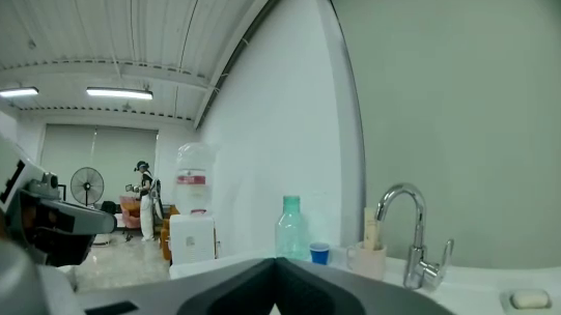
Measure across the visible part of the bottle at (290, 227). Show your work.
Physical span ≈ 11.4 cm
Opposite edges: (275, 227), (306, 227)
Apparent span = 306 − 275 = 31 px
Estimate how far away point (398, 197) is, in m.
0.48
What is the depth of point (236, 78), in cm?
165.8
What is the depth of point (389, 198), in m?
0.27
